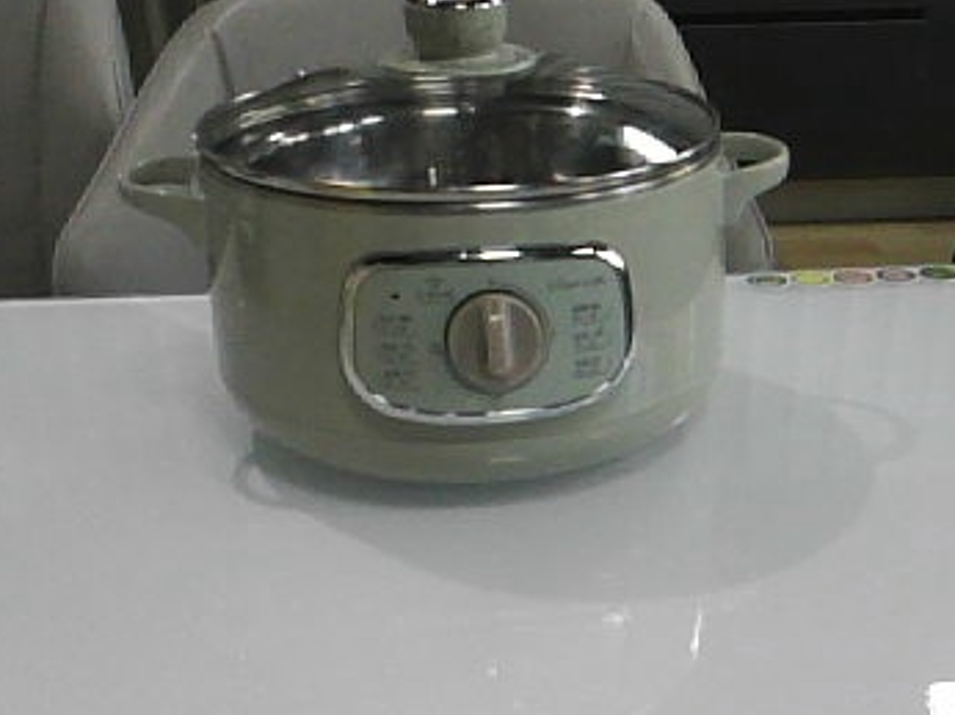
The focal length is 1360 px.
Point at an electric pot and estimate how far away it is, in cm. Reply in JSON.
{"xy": [465, 241], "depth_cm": 53.4}
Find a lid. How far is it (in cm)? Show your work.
Location: (470, 122)
Edge pixels: (267, 91), (709, 105)
Span in pixels = sqrt((709 - 267)**2 + (105 - 91)**2) = 442 px
Physical span ~ 20.8 cm
Distance from the camera = focal length * physical span / span in pixels = 1360 * 20.8 / 442 = 64.0 cm
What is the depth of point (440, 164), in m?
0.59
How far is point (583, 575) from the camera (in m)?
0.55
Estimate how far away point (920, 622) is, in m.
0.53
